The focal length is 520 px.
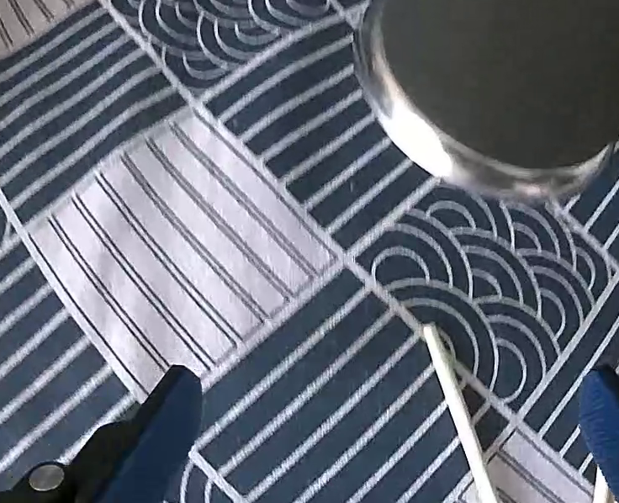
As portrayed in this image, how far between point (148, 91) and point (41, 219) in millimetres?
58

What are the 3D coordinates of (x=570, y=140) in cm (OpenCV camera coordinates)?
(8.5, -3.7, 15.2)

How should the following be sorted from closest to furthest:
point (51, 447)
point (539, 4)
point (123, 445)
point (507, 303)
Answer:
1. point (123, 445)
2. point (539, 4)
3. point (51, 447)
4. point (507, 303)

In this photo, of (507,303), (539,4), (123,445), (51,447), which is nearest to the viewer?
(123,445)

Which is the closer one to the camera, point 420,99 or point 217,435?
point 217,435

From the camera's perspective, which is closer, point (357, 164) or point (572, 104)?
point (572, 104)

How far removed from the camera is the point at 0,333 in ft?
0.456

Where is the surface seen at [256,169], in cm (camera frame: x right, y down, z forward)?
(-1.7, -2.6, 16.7)

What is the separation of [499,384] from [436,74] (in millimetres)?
101

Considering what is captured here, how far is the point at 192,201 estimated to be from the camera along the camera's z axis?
6.35 inches

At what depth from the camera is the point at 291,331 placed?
0.496 feet

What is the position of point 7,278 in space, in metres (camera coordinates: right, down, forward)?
(-0.097, 0.009, 0.145)

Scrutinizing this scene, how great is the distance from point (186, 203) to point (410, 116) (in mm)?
82

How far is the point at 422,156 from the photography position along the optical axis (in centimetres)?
17.6

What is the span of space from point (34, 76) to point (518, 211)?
0.189 meters

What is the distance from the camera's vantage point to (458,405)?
145 millimetres

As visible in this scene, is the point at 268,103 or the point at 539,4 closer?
the point at 539,4

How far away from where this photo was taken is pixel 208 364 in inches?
5.71

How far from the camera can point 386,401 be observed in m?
0.147

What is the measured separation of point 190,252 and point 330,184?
0.165ft

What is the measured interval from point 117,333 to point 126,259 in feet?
0.075

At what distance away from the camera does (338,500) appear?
136 millimetres

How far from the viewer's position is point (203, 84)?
0.579 ft
